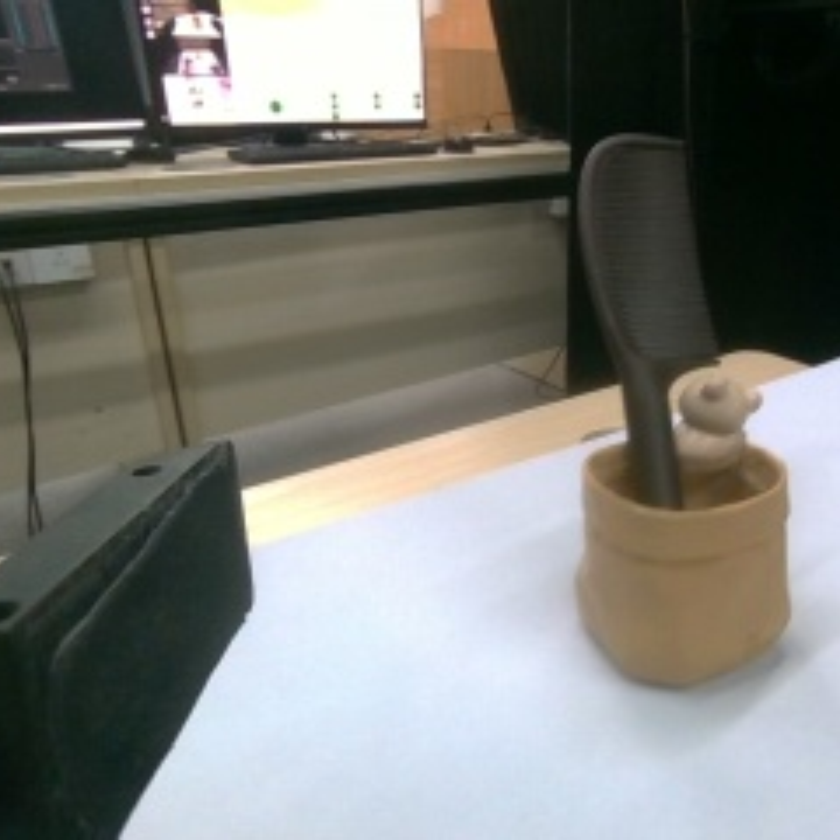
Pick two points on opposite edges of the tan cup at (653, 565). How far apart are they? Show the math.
Physical size ≈ 7.6 cm
Endpoints: (582, 565), (785, 565)
Apparent size = 785 - 582 = 203 px
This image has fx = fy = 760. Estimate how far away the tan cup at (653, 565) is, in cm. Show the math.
Depth = focal length × physical size / apparent size = 760 × 7.6 / 203 = 28.5 cm
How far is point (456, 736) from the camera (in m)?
0.266
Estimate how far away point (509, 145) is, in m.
1.783
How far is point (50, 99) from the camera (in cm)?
138.0
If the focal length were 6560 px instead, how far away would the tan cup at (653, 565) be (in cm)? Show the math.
Depth = focal length × physical size / apparent size = 6560 × 7.6 / 203 = 245.6 cm
